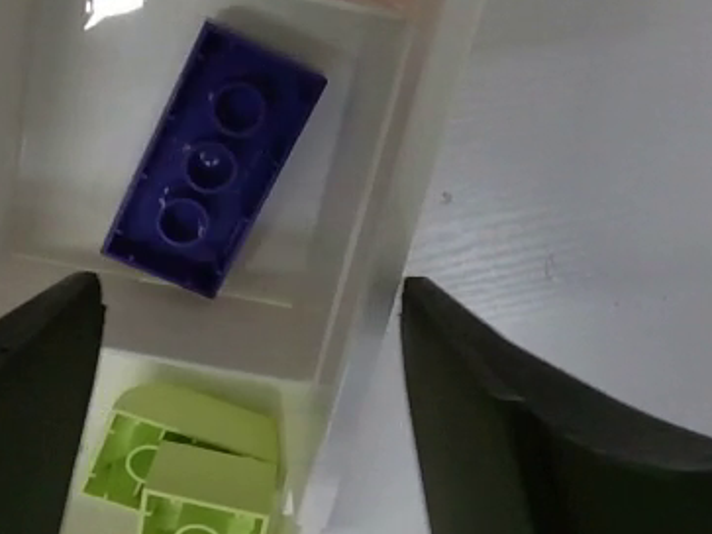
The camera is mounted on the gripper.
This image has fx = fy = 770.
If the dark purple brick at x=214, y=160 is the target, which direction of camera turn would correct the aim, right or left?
Left.
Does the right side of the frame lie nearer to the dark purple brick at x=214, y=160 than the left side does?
No.
